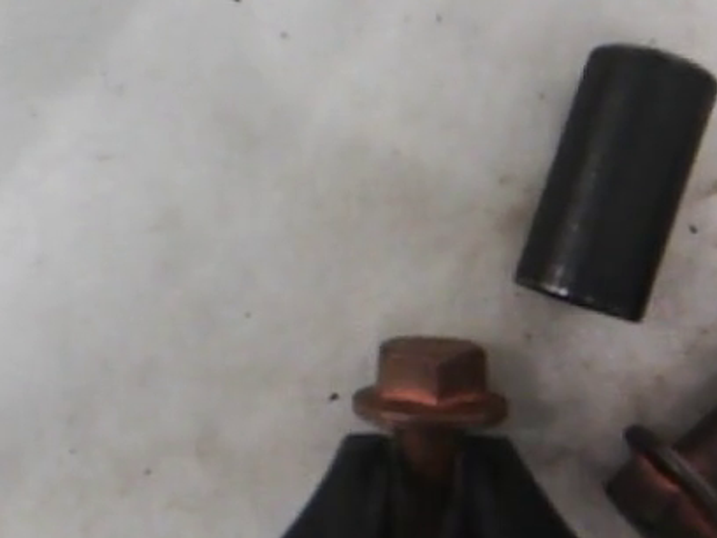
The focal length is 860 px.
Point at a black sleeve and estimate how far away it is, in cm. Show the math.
Position in the image: (617, 183)
Endpoints: (575, 305), (660, 52)
Size in pixels = sqrt((660 - 575)**2 + (305 - 52)**2) = 267 px
Physical size ~ 3.8 cm
Distance = focal length * physical size / size in pixels = 860 * 3.8 / 267 = 12.2 cm
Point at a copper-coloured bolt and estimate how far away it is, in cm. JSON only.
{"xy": [426, 389], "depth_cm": 11.6}
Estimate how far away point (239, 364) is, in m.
0.139
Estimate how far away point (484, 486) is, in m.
0.098
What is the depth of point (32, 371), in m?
0.139
